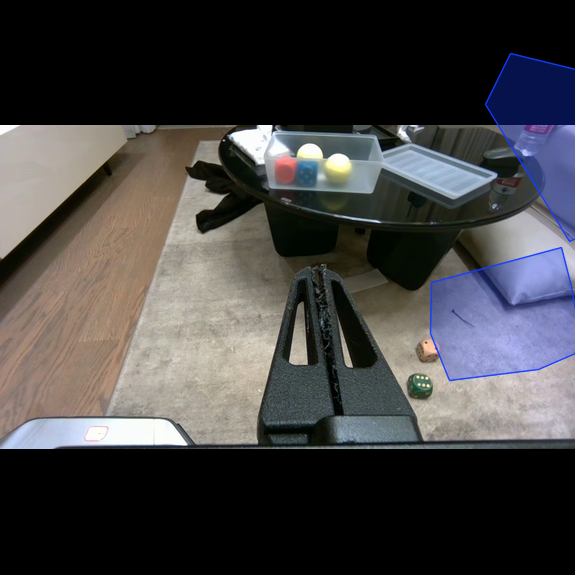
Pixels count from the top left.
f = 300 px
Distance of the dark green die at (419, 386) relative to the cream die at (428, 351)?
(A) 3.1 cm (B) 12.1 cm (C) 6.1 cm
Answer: (B) 12.1 cm
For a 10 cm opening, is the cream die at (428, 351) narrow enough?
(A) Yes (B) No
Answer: (A) Yes
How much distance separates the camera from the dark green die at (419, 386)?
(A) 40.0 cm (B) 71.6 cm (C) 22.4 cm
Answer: (B) 71.6 cm
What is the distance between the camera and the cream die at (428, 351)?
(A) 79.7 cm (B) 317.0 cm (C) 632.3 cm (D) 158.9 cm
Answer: (A) 79.7 cm
